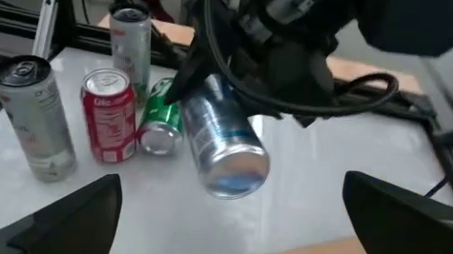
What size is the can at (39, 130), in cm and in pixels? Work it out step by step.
True size ≈ 15.8 cm
Edge pixels: (17, 56), (55, 179)
Size in the image = sqrt((55 - 17)^2 + (179 - 56)^2) = 129 px
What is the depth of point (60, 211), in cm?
7.5
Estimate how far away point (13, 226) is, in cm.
6.8
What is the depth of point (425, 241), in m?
0.071
